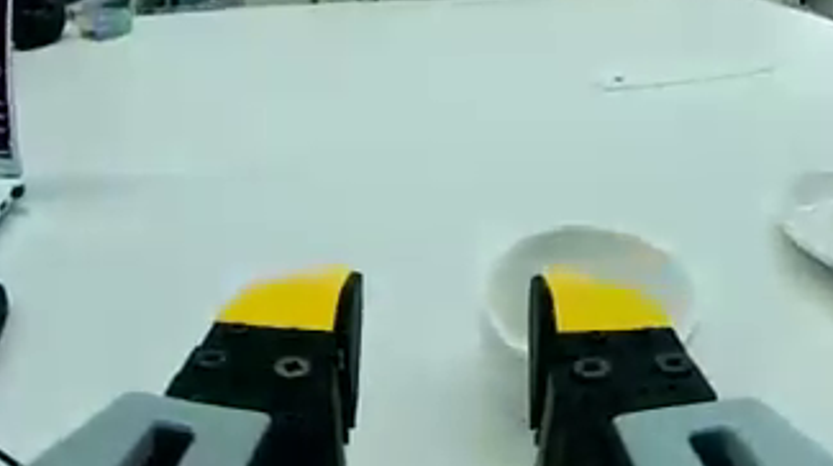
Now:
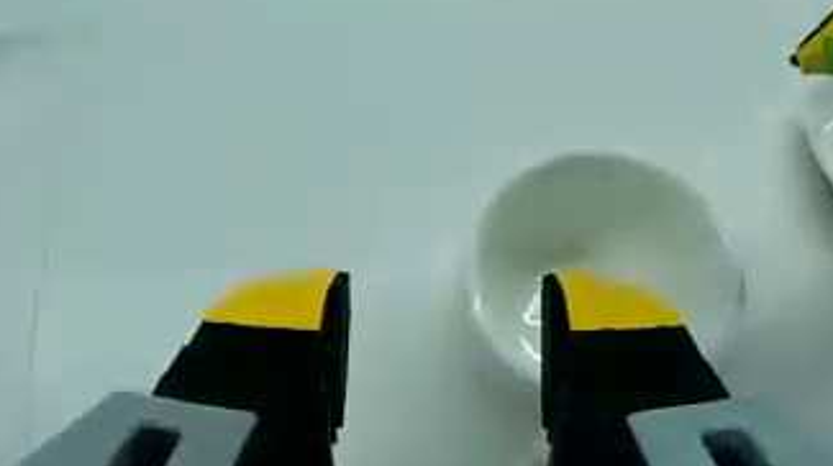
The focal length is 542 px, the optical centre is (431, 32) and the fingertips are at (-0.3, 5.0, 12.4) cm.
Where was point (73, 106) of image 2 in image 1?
[164, 230]
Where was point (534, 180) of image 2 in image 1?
[536, 245]
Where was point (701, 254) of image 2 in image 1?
[690, 305]
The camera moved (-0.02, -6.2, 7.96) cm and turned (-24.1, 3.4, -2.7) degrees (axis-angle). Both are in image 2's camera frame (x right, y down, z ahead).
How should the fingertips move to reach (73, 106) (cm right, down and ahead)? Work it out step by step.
Same point in image 1: (164, 230)
Lens distortion: too large to triangulate
Depth ≈ 27.7 cm
Right of the camera ≈ -21.9 cm
Down from the camera ≈ 4.5 cm
From the fingertips = (right, down, depth) − fingertips = (-21.9, 4.5, 27.7) − (-0.3, 5.0, 12.4) = (-21.6, -0.5, 15.3) cm
Between the fingers? no
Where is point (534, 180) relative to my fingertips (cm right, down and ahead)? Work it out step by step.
Same point in image 1: (536, 245)
Lens distortion: small
Corrected for the turn = (536, 245) rotated by (24.1, -3.4, 2.7) degrees = (492, 10)
Parallax in y = 10 − 180 = -170 px
Pixels from centre = 10 − 32 = -22 px
Depth = (focal length × move down − pixels from centre × move ahead) / parallax = (542 × (-6.2) − (-22) × 7.96) / (-170) = (-3360.4 − (-175.12)) / (-170) = -3185.28 / (-170) = 18.7 cm
Right of the camera ≈ 3.7 cm
Down from the camera ≈ 5.3 cm
From the fingertips = (right, down, depth) − fingertips = (3.7, 5.3, 18.7) − (-0.3, 5.0, 12.4) = (4.0, 0.3, 6.3) cm
Between the fingers? no
